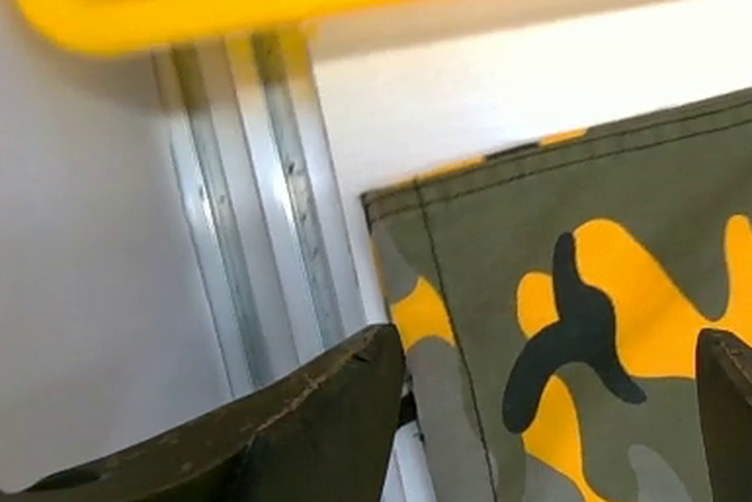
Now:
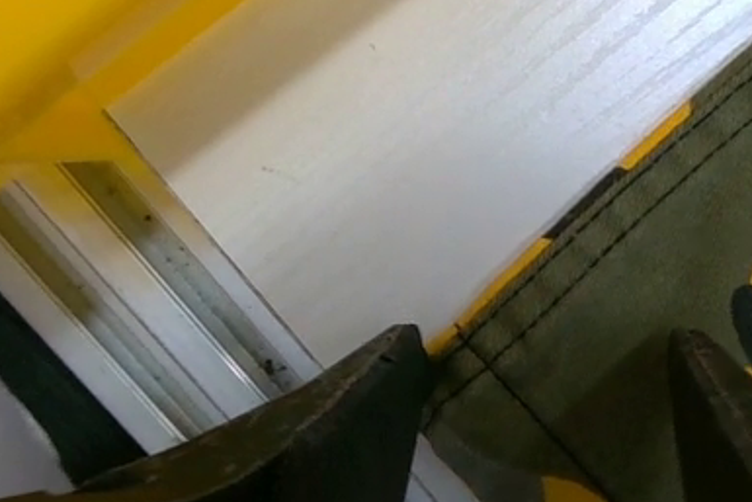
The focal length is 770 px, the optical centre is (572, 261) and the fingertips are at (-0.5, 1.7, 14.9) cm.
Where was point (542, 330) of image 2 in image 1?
[458, 202]
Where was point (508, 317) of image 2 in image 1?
[445, 187]
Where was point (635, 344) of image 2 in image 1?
[500, 234]
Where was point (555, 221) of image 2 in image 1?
[492, 151]
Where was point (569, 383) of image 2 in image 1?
[457, 235]
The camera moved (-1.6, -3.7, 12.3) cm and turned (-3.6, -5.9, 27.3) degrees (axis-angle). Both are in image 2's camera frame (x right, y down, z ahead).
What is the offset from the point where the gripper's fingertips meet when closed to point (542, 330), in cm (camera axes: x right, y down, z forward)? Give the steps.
Same point in image 1: (458, 202)
Lens distortion: small
Without the rotation = (458, 202) rotated by (3.6, 5.9, -27.3) degrees = (509, 196)
Parallax in y = 196 − 330 = -134 px
Pixels from centre = 196 − 261 = -65 px
Depth = (focal length × move down − pixels from centre × move ahead) / parallax = (770 × (-3.7) − (-65) × 12.3) / (-134) = (-2849 − (-799.5)) / (-134) = -2049.5 / (-134) = 15.3 cm
Right of the camera = (x − centre x) × depth / focal length = (542 − 572) × 15.3 / 770 = -0.6 cm
Down from the camera = (y − centre y) × depth / focal length = (330 − 261) × 15.3 / 770 = 1.4 cm
From the fingertips = (right, down, depth) − fingertips = (-0.6, 1.4, 15.3) − (-0.5, 1.7, 14.9) = (-0.1, -0.3, 0.4) cm
Between the fingers? yes
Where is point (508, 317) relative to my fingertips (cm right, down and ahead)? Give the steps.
Same point in image 1: (445, 187)
Lens distortion: small
Without the rotation = (445, 187) rotated by (3.6, 5.9, -27.3) degrees = (491, 189)
Parallax in y = 189 − 317 = -128 px
Pixels from centre = 189 − 261 = -72 px
Depth = (focal length × move down − pixels from centre × move ahead) / parallax = (770 × (-3.7) − (-72) × 12.3) / (-128) = (-2849 − (-885.6)) / (-128) = -1963.4 / (-128) = 15.3 cm
Right of the camera = (x − centre x) × depth / focal length = (508 − 572) × 15.3 / 770 = -1.3 cm
Down from the camera = (y − centre y) × depth / focal length = (317 − 261) × 15.3 / 770 = 1.1 cm
From the fingertips = (right, down, depth) − fingertips = (-1.3, 1.1, 15.3) − (-0.5, 1.7, 14.9) = (-0.8, -0.6, 0.4) cm
Between the fingers? maybe
